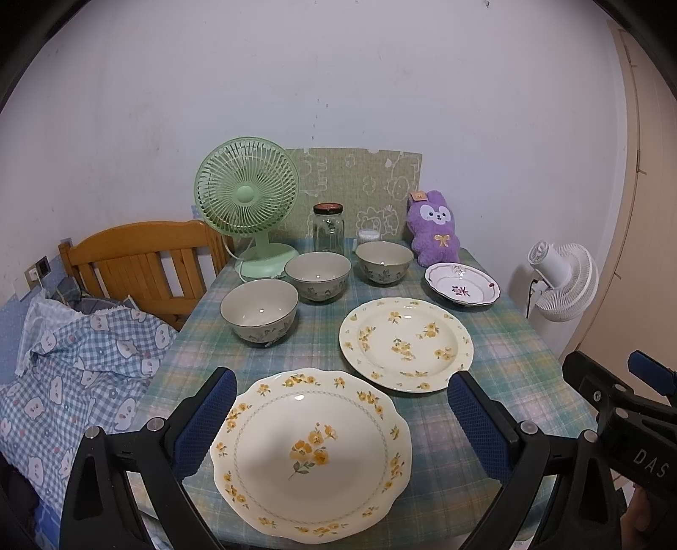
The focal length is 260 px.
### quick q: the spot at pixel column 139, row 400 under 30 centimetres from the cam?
nope

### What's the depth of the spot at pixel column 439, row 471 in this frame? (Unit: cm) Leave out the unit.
23.1

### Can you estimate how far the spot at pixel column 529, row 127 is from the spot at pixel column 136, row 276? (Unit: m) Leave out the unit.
1.489

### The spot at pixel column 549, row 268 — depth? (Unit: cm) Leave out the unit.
61.8

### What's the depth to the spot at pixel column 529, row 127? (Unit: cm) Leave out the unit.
54.3

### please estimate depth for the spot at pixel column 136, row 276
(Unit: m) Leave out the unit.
0.768

